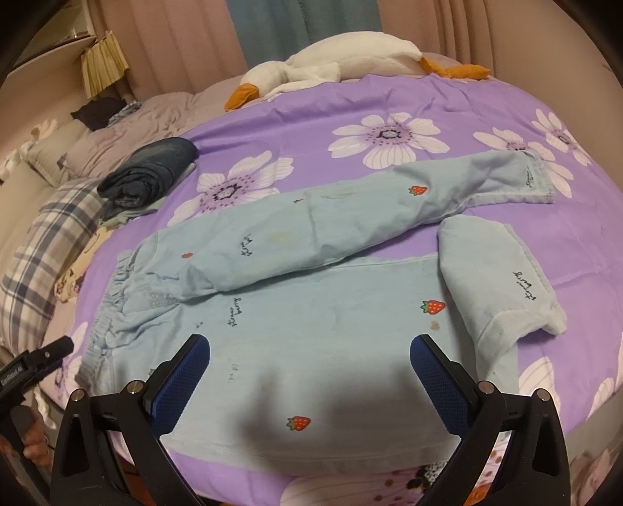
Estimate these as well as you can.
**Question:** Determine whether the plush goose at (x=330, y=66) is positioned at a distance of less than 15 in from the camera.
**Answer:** no

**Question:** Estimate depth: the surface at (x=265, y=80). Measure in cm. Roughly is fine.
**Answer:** about 63 cm

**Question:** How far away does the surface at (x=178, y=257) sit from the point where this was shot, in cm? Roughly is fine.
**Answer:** about 29 cm

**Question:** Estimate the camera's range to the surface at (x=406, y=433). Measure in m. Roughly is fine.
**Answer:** about 0.13 m

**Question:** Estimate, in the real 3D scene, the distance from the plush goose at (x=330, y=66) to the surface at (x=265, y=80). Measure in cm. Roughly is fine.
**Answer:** about 23 cm

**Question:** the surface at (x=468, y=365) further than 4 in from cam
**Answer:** yes

